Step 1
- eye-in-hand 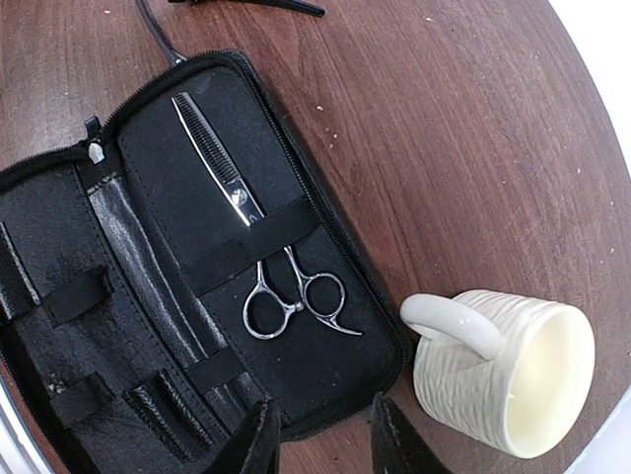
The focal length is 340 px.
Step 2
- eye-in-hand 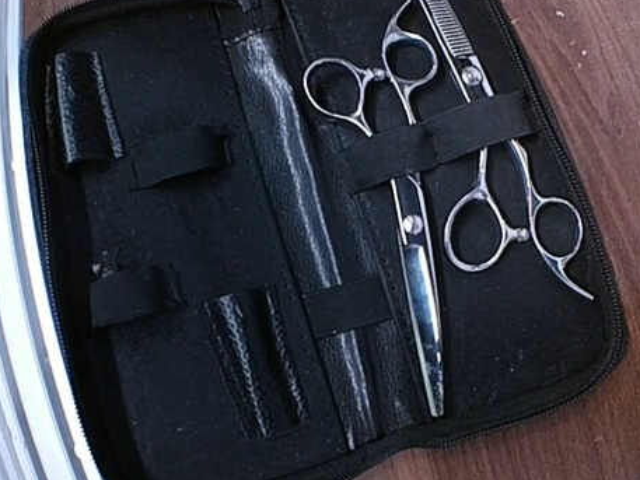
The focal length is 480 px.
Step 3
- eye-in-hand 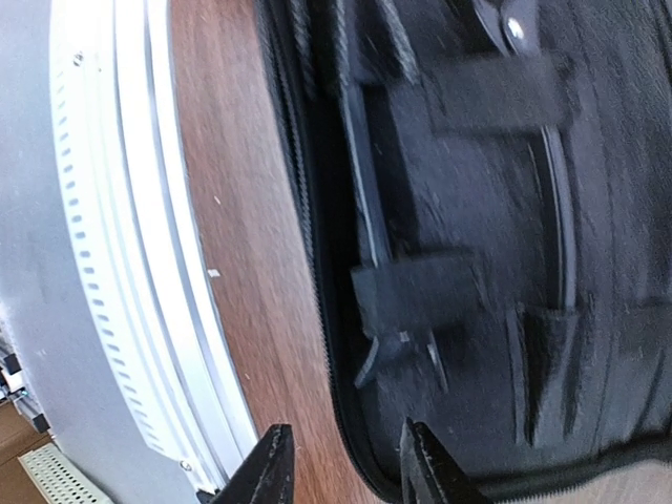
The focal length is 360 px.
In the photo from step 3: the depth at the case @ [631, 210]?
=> 7.8 cm
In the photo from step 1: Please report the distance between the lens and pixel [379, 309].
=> 18.0 cm
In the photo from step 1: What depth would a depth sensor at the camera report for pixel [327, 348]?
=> 17.7 cm
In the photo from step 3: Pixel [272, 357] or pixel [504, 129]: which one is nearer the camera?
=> Pixel [504, 129]
